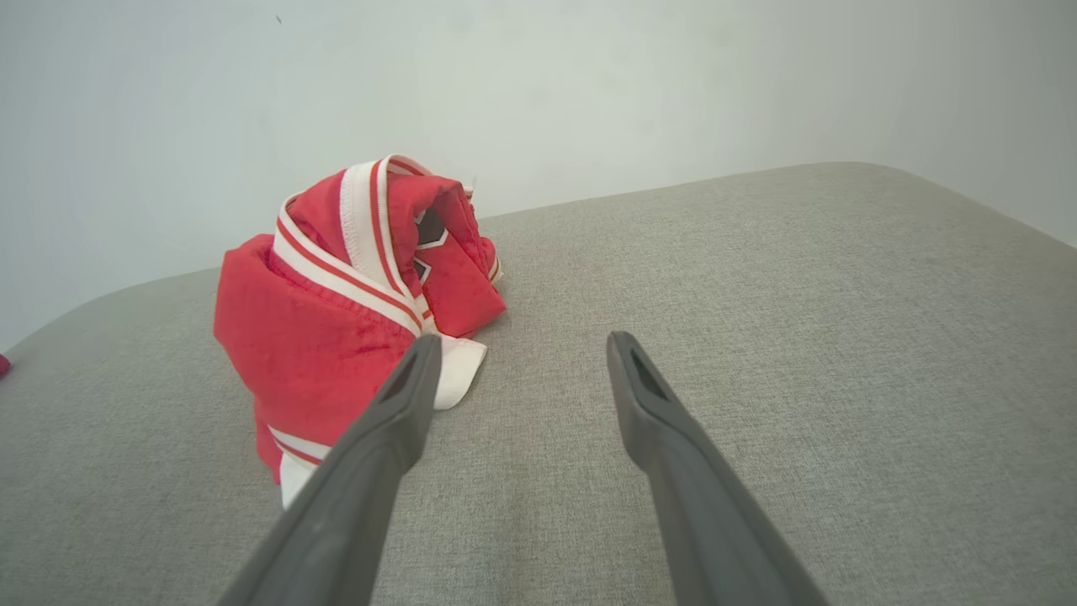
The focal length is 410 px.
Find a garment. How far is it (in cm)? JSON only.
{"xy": [372, 274], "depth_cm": 20.7}
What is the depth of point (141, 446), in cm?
24.5
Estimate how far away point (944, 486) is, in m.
0.156
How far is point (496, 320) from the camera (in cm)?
27.9
